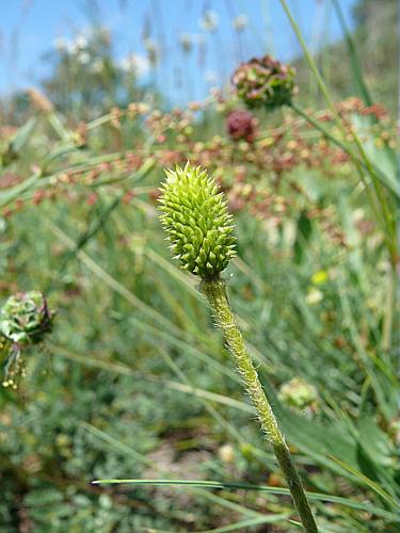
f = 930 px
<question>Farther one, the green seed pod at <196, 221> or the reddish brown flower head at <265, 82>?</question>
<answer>the reddish brown flower head</answer>
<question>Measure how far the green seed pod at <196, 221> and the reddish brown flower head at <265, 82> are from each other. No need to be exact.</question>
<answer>7 cm</answer>
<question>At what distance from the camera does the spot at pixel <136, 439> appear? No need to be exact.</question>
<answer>23 cm</answer>
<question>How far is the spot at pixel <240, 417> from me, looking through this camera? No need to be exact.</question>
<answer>24 cm</answer>
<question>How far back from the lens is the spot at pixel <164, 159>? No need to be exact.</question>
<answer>21 cm</answer>
